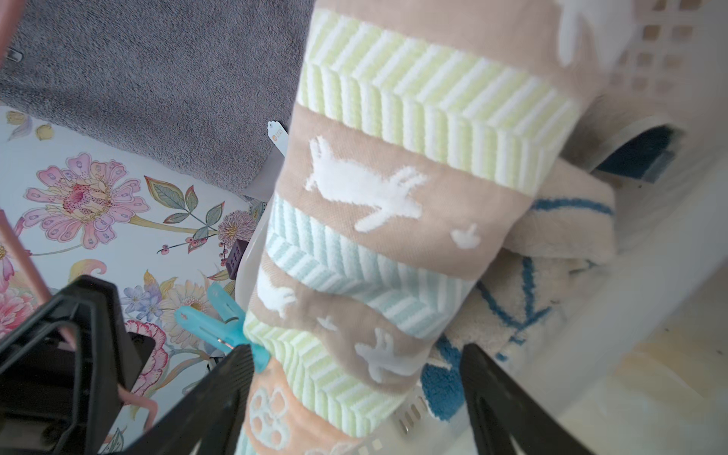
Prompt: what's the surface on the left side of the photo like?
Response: it's a white surface with a colorful flower print.

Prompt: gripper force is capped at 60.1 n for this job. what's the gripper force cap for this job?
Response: the gripper force is capped at 60.1 n.

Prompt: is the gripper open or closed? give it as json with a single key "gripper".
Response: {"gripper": "open"}

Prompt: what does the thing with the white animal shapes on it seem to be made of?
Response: it looks like soft, fuzzy fabric, like a towel.

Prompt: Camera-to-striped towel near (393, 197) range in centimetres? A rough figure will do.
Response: 8 centimeters

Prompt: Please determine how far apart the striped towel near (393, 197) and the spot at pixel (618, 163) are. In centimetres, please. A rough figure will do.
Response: 16 centimeters

